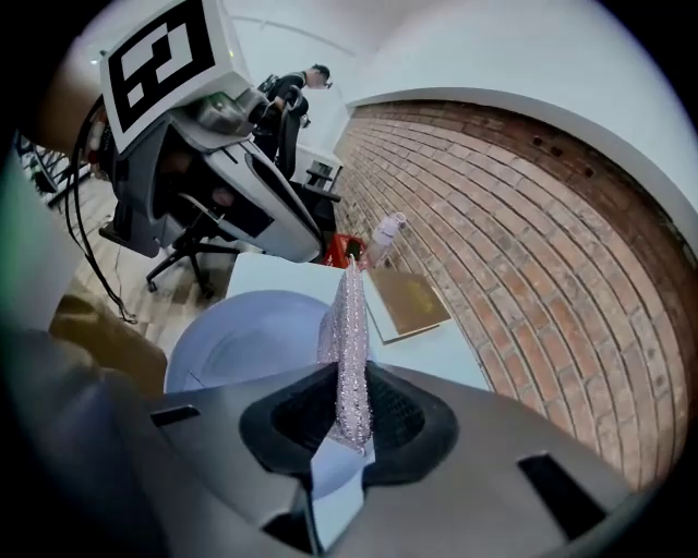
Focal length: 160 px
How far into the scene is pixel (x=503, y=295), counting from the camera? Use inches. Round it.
I'd estimate 15 inches.
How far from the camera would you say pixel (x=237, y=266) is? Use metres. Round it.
I'd say 0.26 metres.
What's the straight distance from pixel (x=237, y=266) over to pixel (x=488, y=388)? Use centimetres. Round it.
My estimate is 71 centimetres.
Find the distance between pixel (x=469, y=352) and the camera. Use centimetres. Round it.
Depth: 43 centimetres.
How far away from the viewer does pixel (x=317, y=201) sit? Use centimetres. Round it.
About 104 centimetres.
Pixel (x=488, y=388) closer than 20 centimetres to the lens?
no
